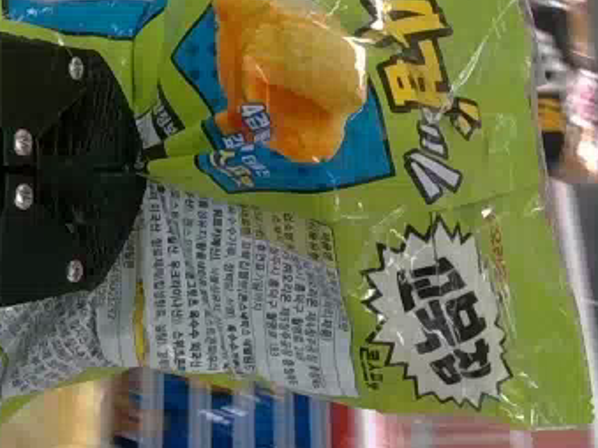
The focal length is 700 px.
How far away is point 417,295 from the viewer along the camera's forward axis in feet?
0.47

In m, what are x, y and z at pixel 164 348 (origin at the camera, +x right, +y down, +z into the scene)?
(-0.029, 0.027, 0.159)

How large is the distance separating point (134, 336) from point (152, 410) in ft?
0.80

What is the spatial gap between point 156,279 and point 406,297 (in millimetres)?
56

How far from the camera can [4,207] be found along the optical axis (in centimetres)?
12.4

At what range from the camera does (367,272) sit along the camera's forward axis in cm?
14.3

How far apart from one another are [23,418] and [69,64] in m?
0.28

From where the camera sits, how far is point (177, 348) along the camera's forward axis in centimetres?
15.8

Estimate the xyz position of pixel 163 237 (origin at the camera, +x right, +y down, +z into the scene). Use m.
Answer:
(-0.030, 0.003, 0.162)

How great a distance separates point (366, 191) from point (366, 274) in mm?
19

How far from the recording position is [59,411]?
36.4cm

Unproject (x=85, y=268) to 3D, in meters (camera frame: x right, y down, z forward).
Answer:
(-0.042, 0.009, 0.146)

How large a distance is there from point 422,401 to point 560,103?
0.20 m

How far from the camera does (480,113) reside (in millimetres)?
134

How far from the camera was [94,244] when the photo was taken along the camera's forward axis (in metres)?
0.15

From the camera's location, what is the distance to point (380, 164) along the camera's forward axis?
135 millimetres

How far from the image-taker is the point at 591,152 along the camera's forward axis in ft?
1.01

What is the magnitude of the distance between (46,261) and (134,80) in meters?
0.04
